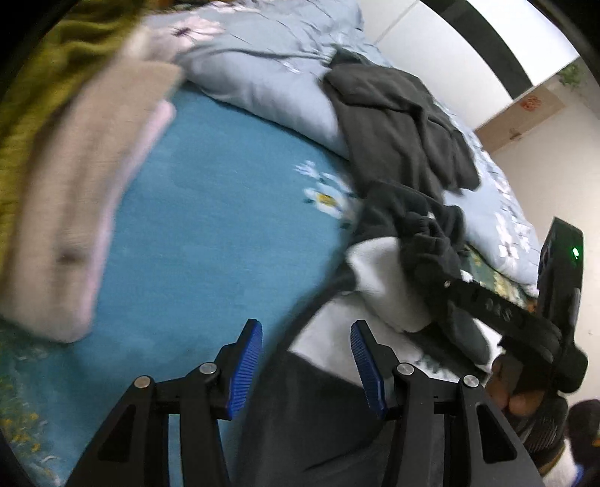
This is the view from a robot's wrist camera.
[request] How far into the scene is the spot at <303, 381>, counting from the camera?
[reply] 19.8 cm
[request] Verify: the spot at <344, 338> has smaller depth from the camera than the spot at <493, 187>.
[reply] Yes
[request] Work out how far the spot at <132, 343> is from the camera's viewpoint.
[reply] 15.8 cm
[request] Tell me whether the spot at <284, 96> is closer to the camera than the spot at <128, 219>.
[reply] No
